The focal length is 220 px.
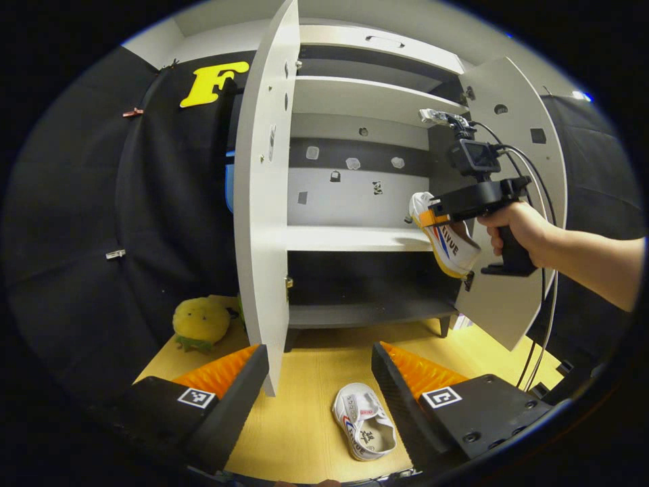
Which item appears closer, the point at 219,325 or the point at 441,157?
the point at 219,325

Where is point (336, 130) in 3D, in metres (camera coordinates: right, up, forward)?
(0.042, 0.430, 0.637)

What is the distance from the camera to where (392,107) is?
520 mm

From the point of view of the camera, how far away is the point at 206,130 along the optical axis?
64.8 cm

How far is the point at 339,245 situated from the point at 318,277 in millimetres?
292

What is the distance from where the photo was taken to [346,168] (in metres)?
0.668

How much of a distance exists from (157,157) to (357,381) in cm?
111.6

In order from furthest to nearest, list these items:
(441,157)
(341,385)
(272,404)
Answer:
(441,157), (341,385), (272,404)

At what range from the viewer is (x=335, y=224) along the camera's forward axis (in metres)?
0.708

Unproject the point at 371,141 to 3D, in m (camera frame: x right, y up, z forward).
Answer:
(0.163, 0.394, 0.652)

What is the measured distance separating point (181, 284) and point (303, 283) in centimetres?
56.8

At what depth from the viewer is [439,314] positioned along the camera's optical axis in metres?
0.471

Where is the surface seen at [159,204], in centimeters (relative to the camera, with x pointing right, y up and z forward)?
(-67.4, 18.4, 68.6)

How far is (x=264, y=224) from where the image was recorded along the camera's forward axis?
8.69 inches

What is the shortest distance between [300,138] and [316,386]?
78.9 centimetres

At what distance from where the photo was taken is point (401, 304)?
1.724ft

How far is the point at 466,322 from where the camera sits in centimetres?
55.2

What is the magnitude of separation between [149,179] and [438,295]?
46.95 inches

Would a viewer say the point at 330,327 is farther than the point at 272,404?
Yes

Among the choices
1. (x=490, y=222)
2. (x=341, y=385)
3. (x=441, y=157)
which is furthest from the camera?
(x=441, y=157)

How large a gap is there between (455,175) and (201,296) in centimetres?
106.9

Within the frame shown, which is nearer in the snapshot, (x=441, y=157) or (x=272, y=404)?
(x=272, y=404)

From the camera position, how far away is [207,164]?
68.1cm
